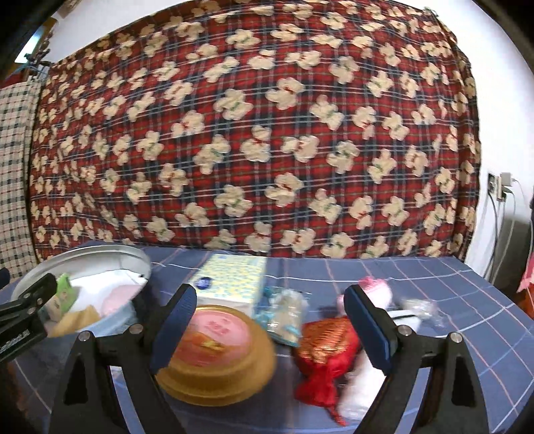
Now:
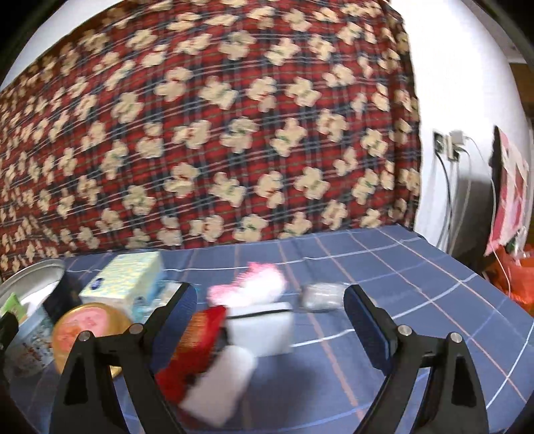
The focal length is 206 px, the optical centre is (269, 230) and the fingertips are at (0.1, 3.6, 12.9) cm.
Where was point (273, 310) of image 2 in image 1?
[409, 315]
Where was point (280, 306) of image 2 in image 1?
[409, 312]
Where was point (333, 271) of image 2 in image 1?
[414, 291]
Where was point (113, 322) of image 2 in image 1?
[254, 328]
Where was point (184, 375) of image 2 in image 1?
[334, 379]
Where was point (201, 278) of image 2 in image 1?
[301, 287]
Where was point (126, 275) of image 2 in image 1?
[243, 277]
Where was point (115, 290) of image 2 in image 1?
[237, 293]
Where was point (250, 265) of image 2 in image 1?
[367, 279]
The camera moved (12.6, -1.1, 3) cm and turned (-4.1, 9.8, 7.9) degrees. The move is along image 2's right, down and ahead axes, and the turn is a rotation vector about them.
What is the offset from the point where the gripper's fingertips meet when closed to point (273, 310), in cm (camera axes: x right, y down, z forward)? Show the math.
Same point in image 1: (409, 315)
Lens distortion: too large to triangulate
Depth by eye ≈ 17.5 cm
Right of the camera ≈ 0.4 cm
Down from the camera ≈ 7.2 cm
Offset = (right, down, depth) − fingertips = (0.4, 7.2, 17.5) − (0.1, 3.6, 12.9) = (0.3, 3.6, 4.6) cm
Is that point where the fingertips would close? no
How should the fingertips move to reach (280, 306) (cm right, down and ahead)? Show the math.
Same point in image 1: (409, 312)
Lens distortion: too large to triangulate
Depth by eye ≈ 18.2 cm
Right of the camera ≈ 1.0 cm
Down from the camera ≈ 7.1 cm
Offset = (right, down, depth) − fingertips = (1.0, 7.1, 18.2) − (0.1, 3.6, 12.9) = (0.9, 3.5, 5.3) cm
Is that point where the fingertips would close? no
